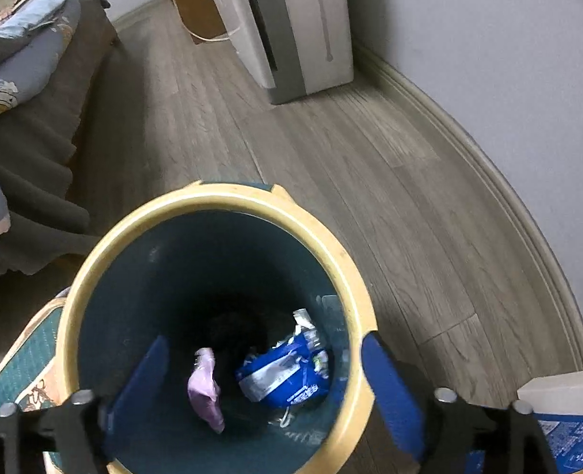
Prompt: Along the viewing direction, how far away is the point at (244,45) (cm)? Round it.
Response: 61 cm

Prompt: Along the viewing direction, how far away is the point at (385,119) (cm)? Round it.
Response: 60 cm

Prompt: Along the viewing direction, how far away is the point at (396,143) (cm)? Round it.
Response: 56 cm

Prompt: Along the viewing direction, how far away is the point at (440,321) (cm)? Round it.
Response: 40 cm

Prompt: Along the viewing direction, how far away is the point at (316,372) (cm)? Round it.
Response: 30 cm

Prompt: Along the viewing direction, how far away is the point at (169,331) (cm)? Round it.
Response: 32 cm

